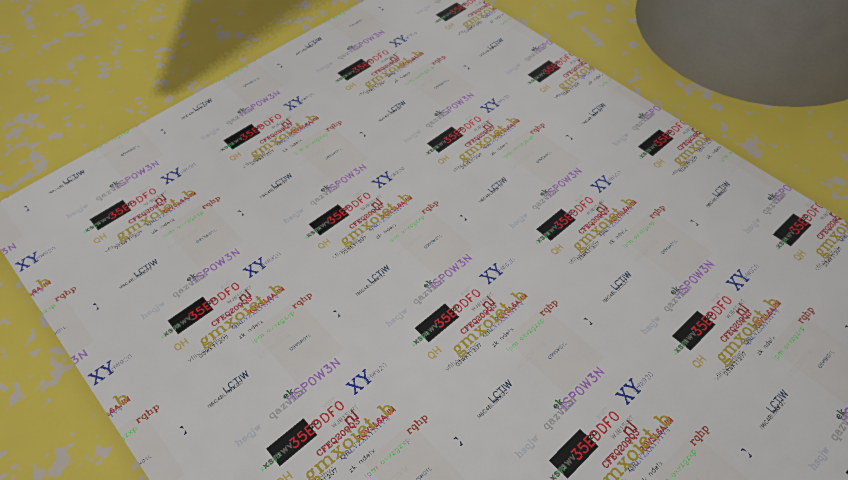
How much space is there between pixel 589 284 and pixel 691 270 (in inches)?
1.28

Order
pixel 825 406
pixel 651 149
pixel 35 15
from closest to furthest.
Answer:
pixel 825 406 < pixel 651 149 < pixel 35 15

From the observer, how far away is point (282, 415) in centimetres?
18.7

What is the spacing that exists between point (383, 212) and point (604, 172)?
0.08 m

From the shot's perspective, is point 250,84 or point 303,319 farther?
point 250,84

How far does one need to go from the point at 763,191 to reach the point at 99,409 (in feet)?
0.72

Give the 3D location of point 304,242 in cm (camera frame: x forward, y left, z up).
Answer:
(22.1, 3.9, -0.1)

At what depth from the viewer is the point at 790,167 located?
9.29 inches

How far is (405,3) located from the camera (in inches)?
11.58

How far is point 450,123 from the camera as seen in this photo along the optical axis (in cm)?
25.1

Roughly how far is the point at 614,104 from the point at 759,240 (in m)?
0.07

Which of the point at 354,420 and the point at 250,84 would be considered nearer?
the point at 354,420

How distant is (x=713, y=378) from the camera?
0.620 feet

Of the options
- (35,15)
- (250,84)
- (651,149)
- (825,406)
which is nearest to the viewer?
(825,406)

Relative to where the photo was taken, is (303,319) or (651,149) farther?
(651,149)

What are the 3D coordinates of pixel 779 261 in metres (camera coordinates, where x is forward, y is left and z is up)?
(0.211, -0.112, -0.007)

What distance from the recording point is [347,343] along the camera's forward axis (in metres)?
0.20

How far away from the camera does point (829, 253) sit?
8.34 inches

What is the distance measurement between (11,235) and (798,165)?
27.2 centimetres

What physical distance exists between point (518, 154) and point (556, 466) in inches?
4.35

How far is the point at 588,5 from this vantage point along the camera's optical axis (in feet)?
0.96

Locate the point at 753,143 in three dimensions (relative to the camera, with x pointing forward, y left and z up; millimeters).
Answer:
(243, -119, 35)

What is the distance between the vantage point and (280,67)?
10.72 inches
